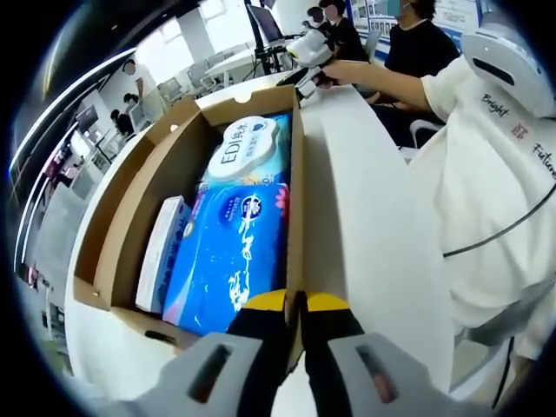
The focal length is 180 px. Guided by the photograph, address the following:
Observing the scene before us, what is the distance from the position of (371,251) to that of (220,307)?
14.1 centimetres

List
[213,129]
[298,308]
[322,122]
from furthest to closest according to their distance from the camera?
[322,122]
[213,129]
[298,308]

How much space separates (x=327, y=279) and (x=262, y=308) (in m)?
0.094

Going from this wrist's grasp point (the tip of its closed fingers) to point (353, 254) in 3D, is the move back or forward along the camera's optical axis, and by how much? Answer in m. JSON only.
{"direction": "forward", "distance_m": 0.043}

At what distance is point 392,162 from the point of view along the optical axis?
0.220m

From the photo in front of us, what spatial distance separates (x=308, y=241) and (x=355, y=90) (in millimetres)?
408

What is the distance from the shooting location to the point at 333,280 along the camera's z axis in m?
0.158

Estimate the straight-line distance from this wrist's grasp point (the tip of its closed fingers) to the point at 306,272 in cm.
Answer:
4.7

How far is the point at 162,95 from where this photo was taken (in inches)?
95.78

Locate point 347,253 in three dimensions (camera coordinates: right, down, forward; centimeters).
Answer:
(5.6, 4.0, 16.9)

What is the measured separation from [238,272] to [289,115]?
213 millimetres

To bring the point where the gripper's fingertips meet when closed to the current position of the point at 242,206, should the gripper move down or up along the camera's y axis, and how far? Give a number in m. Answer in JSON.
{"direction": "up", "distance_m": 0.055}

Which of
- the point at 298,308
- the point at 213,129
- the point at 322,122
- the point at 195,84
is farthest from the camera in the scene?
the point at 195,84

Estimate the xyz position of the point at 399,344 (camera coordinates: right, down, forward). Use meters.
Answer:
(0.096, 0.117, 0.108)

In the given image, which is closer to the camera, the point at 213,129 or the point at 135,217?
the point at 135,217

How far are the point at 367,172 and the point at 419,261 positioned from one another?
0.127 metres

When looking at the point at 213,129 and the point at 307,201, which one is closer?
the point at 307,201

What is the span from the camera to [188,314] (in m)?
0.103

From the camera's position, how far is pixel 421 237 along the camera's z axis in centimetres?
15.7

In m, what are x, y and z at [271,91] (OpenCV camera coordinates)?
(-0.026, -0.168, 0.216)

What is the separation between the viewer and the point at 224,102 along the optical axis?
0.223 meters

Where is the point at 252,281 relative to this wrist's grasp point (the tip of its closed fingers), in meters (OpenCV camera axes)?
(-0.022, -0.006, -0.013)

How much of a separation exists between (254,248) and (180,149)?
17.2 centimetres

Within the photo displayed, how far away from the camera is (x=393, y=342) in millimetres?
111

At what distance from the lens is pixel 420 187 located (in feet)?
0.630

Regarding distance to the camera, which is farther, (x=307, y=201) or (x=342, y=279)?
(x=307, y=201)

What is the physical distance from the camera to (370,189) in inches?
7.98
